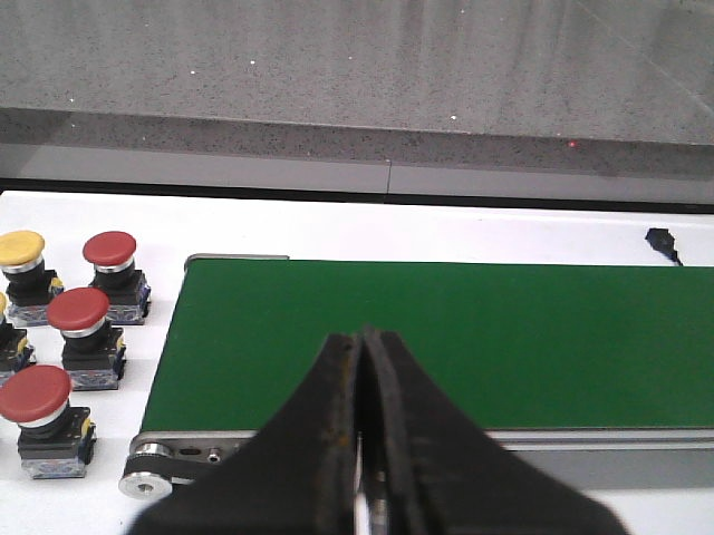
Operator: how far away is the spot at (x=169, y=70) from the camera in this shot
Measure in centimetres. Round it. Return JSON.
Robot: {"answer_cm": 63}
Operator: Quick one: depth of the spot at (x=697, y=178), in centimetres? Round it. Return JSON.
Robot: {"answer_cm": 62}
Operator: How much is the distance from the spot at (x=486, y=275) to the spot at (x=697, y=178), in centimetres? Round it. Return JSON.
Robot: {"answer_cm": 35}
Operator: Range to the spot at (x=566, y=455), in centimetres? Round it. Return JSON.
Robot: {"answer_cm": 34}
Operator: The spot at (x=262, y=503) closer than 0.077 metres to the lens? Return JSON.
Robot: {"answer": true}
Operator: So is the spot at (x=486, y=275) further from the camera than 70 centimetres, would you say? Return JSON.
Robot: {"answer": false}
